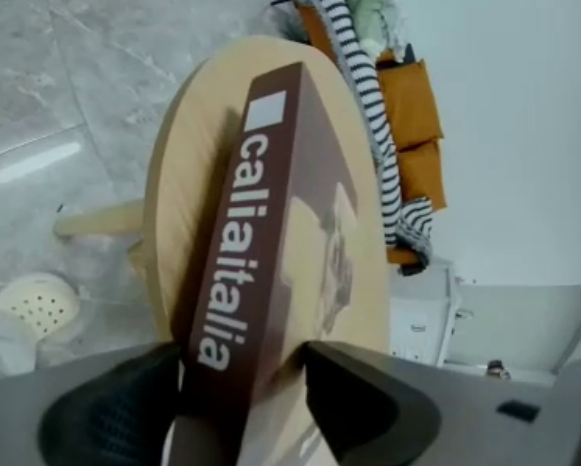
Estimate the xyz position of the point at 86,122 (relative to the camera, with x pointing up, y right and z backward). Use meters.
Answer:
(0.229, -0.401, -0.333)

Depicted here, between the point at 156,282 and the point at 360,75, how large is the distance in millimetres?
1109

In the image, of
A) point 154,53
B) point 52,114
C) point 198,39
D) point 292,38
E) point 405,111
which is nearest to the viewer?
point 52,114

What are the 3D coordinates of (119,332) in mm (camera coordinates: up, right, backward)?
(-240, -387, -429)

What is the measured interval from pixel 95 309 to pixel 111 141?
37.2 centimetres

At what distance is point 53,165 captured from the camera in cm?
29.2

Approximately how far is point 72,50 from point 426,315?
2044 mm

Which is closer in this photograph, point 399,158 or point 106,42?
point 106,42

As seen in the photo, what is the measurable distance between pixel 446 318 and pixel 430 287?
9.07 inches

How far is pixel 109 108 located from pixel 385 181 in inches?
42.35

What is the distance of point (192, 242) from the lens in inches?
3.18

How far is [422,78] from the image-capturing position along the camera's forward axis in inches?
42.16

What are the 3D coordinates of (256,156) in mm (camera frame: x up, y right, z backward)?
(28, -12, -81)

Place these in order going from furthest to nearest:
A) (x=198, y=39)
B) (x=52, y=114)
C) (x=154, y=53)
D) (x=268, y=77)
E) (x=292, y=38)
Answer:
(x=292, y=38), (x=198, y=39), (x=154, y=53), (x=52, y=114), (x=268, y=77)

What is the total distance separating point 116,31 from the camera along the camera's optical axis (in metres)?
0.338

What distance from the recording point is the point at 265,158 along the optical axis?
0.080 m

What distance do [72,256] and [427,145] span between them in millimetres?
1575

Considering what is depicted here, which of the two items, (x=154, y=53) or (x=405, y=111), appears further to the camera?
(x=405, y=111)

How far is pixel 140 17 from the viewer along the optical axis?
0.381 metres

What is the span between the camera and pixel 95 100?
1.112ft

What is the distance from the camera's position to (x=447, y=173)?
1393mm

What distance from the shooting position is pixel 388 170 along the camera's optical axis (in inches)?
42.01
